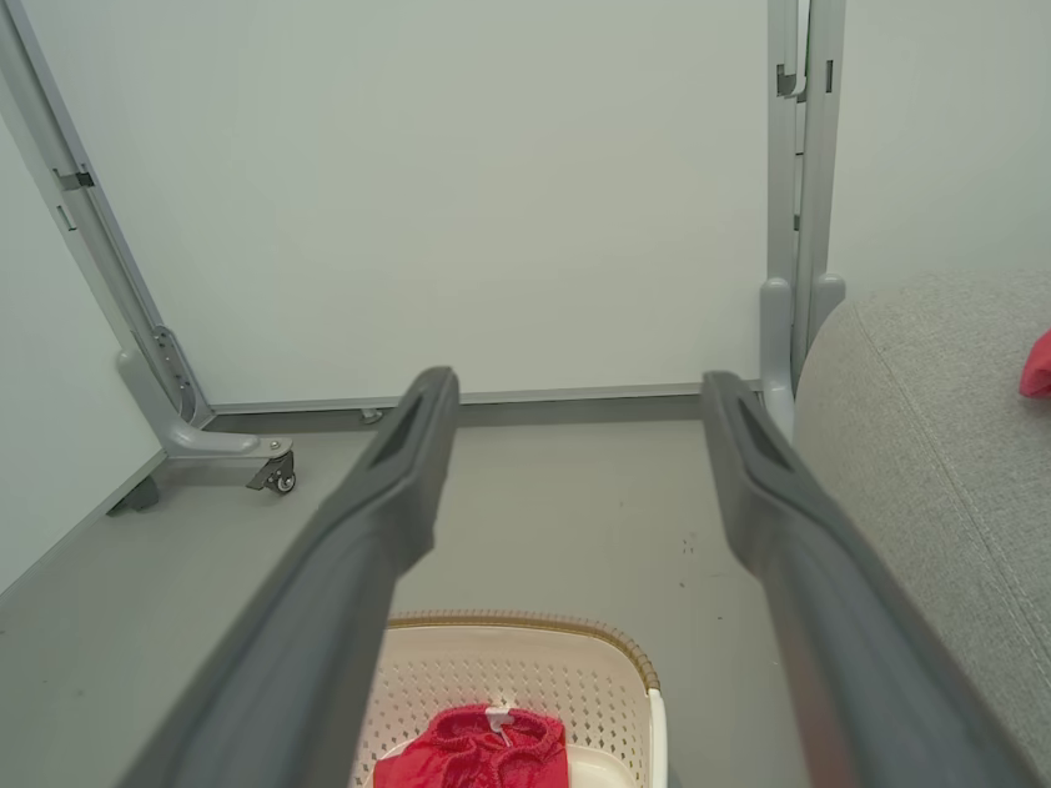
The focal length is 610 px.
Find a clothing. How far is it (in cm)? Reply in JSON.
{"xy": [488, 746], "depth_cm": 51.0}
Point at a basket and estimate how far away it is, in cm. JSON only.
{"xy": [561, 667], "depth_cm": 50.4}
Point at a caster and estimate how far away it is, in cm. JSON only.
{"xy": [277, 477], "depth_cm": 92.4}
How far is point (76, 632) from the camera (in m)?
0.76
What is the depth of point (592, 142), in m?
0.77
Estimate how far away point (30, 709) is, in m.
0.67
